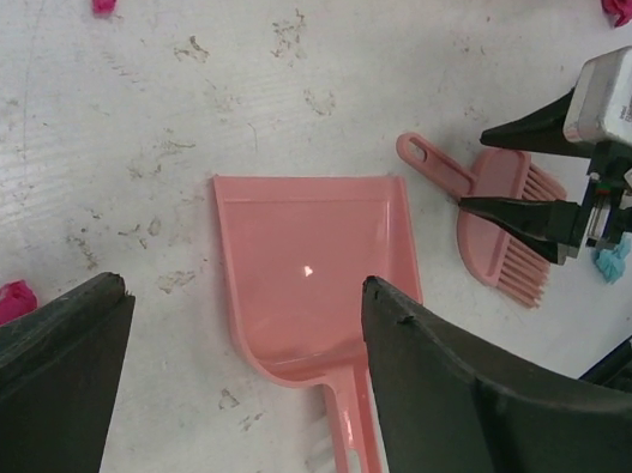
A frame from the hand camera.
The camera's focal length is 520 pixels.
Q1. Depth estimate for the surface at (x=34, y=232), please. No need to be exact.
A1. 24 centimeters

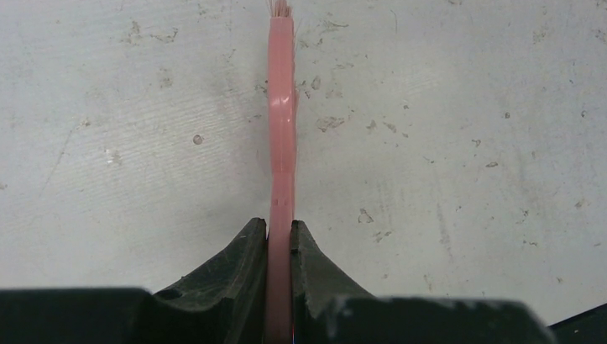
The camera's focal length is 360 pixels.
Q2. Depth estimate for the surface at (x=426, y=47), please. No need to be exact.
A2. 30 centimeters

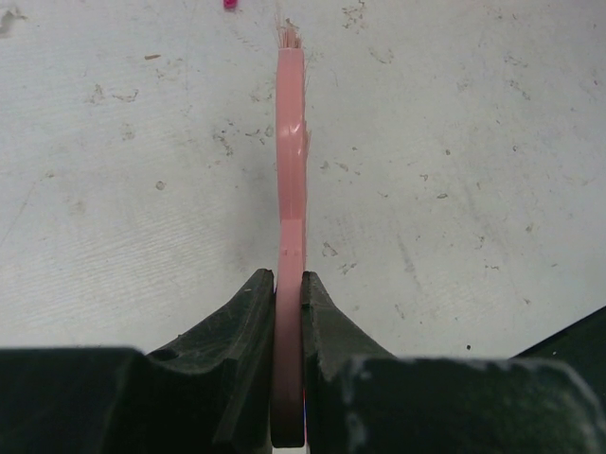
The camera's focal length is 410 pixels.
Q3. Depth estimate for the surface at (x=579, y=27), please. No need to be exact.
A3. 47 centimeters

